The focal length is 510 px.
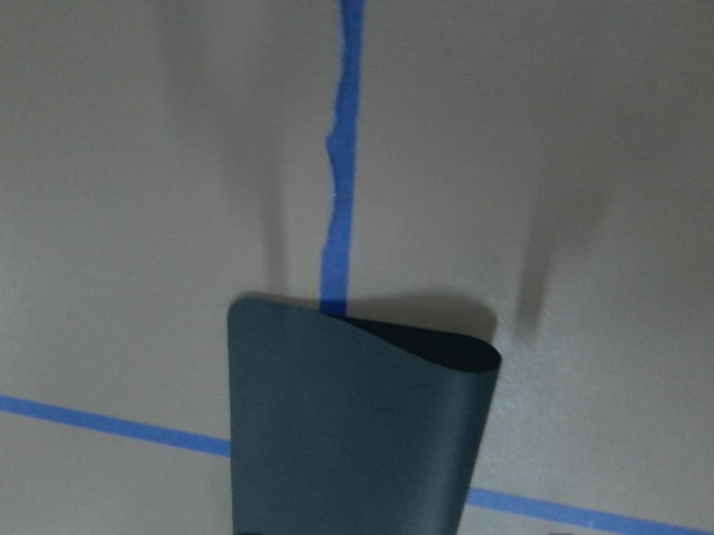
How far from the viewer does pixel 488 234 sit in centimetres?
16.8

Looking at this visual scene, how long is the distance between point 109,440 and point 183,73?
0.581ft

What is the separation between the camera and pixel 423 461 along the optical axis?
0.605 feet

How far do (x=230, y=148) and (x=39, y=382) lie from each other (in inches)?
6.07

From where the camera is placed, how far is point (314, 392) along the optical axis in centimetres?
19.8

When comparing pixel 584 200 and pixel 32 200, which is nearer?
pixel 584 200

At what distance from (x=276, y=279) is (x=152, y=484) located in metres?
0.14

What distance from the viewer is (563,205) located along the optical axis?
0.525 feet

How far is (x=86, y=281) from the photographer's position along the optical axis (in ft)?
0.68

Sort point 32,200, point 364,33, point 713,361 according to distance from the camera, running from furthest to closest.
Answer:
point 32,200
point 713,361
point 364,33

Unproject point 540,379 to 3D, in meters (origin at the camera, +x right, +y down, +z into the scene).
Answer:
(0.067, 0.042, 0.188)

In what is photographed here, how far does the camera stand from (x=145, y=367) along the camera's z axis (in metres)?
0.22

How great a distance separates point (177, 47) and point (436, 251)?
10.5 centimetres

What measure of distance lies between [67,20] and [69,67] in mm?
14

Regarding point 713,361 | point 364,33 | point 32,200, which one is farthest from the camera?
point 32,200

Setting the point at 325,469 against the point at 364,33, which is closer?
the point at 364,33

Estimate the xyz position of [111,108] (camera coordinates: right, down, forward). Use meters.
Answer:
(-0.083, -0.053, 0.174)

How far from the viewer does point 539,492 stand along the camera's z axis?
0.21 meters

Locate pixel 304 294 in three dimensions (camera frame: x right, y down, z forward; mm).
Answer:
(-20, 11, 191)

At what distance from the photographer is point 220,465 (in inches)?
9.34

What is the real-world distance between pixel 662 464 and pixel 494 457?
61 mm

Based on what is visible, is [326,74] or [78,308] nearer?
[326,74]

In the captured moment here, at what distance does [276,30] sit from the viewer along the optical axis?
15.4 centimetres
